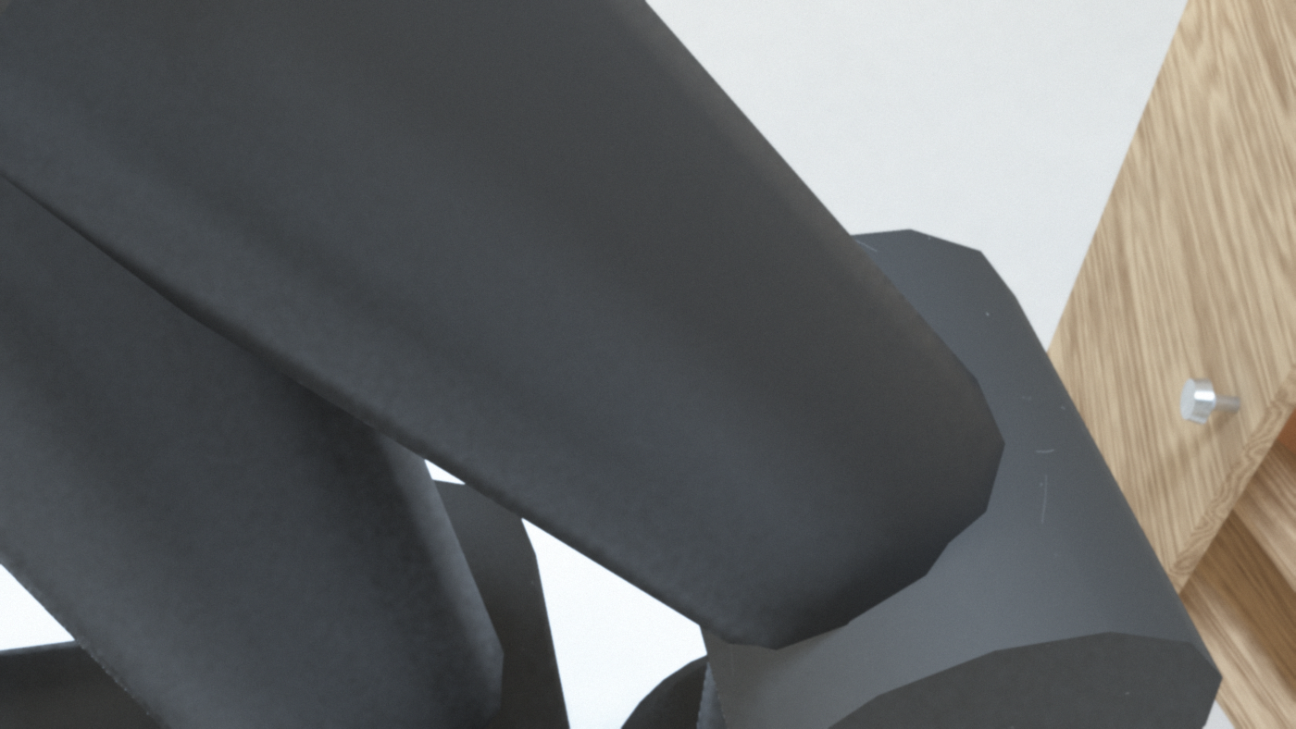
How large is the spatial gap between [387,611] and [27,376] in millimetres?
70

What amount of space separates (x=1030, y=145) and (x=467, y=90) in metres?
1.590

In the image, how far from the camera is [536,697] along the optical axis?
24.3 cm

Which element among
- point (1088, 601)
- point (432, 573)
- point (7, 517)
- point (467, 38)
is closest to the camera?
point (467, 38)

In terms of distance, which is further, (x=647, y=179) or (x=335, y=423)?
(x=335, y=423)

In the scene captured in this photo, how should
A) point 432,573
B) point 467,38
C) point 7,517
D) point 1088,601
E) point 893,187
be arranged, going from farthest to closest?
point 893,187
point 432,573
point 1088,601
point 7,517
point 467,38

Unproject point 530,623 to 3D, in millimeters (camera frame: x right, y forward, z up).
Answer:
(-21, 255, -48)

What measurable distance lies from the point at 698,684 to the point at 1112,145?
4.783 ft

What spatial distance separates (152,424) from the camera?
5.17 inches

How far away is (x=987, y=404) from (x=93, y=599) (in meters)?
0.116

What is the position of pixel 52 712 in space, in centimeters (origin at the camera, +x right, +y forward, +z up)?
(-9.5, 22.3, -5.6)

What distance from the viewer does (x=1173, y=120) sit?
0.978 metres

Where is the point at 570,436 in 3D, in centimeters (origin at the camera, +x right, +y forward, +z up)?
(-0.7, 13.5, -0.7)

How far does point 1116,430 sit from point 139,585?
37.69 inches

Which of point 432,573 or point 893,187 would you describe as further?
point 893,187

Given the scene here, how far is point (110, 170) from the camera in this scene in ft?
0.335

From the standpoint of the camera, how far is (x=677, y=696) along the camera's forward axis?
11.90 inches

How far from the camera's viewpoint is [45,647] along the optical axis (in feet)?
0.791

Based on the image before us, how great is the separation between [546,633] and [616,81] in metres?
0.162

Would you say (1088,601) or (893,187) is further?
(893,187)

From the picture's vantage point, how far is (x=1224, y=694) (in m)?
1.134

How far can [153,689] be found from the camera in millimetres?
176

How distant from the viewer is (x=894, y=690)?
6.60 inches
